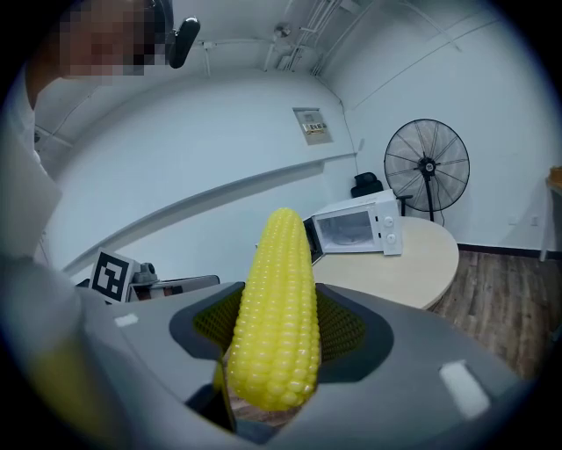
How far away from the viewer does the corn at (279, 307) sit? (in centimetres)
7 centimetres
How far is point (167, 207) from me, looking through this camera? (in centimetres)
103 centimetres
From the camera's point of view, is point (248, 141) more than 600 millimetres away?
yes
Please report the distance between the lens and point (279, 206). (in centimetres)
151 centimetres
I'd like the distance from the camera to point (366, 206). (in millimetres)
529 millimetres
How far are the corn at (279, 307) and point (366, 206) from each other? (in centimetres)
61 centimetres
